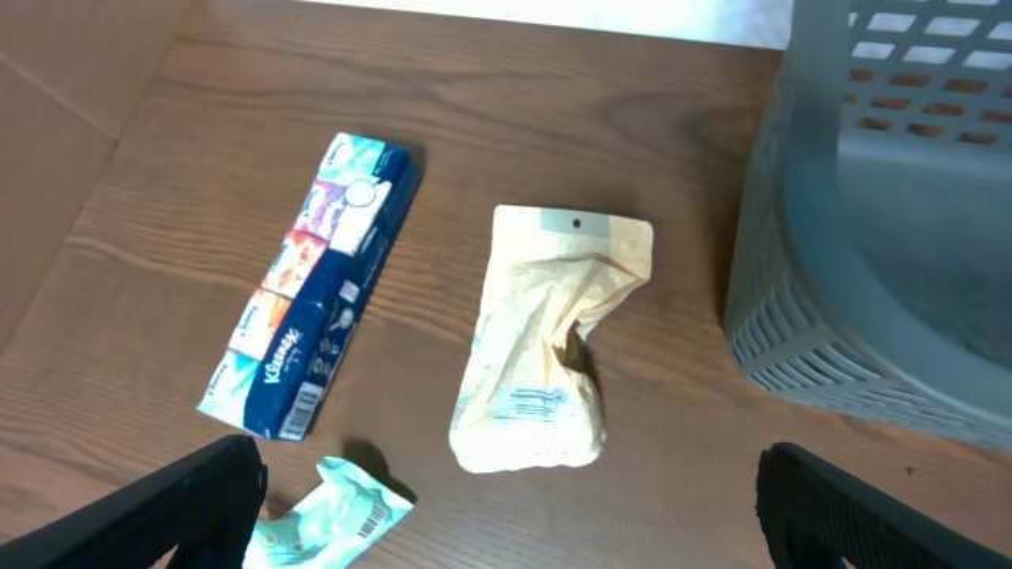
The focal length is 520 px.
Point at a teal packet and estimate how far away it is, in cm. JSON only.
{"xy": [353, 508], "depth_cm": 38.0}
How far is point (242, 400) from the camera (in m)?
0.39
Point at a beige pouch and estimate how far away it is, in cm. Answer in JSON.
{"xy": [571, 255], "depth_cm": 43.0}
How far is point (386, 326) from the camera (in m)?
0.46
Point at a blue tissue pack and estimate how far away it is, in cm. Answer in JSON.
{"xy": [272, 378], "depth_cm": 39.6}
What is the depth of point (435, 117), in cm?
52.8
